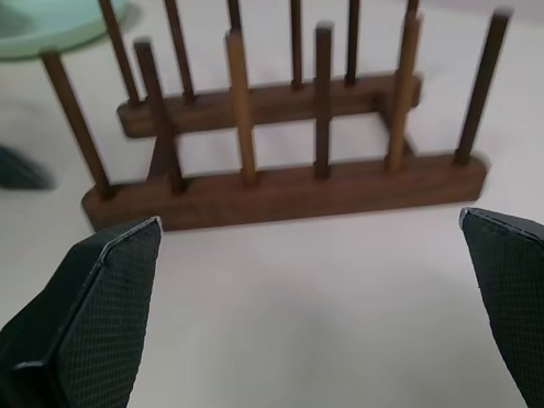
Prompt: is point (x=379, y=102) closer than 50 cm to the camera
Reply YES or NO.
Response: YES

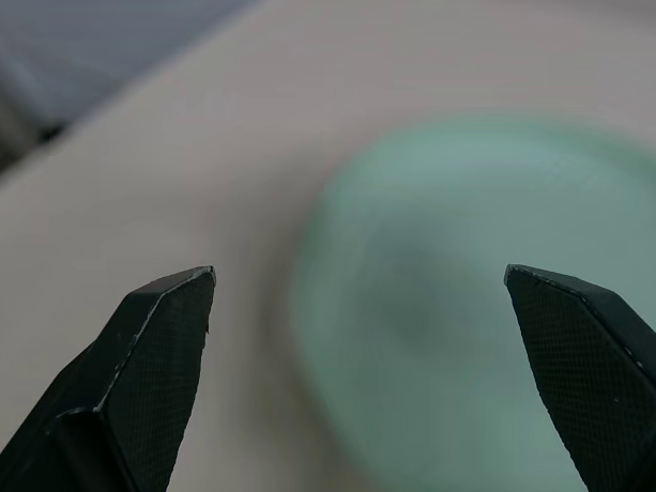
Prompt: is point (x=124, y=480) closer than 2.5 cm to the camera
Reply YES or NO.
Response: NO

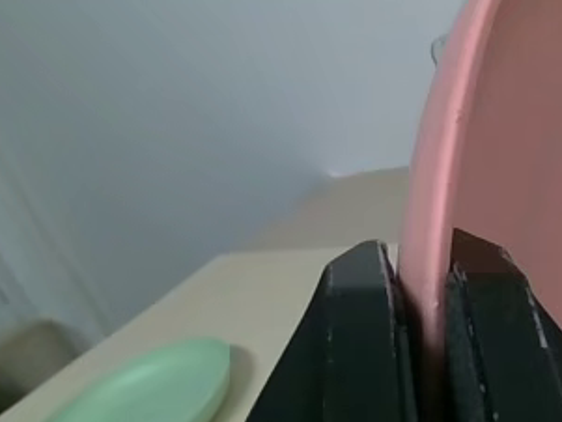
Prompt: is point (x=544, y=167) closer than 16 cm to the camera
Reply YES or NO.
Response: YES

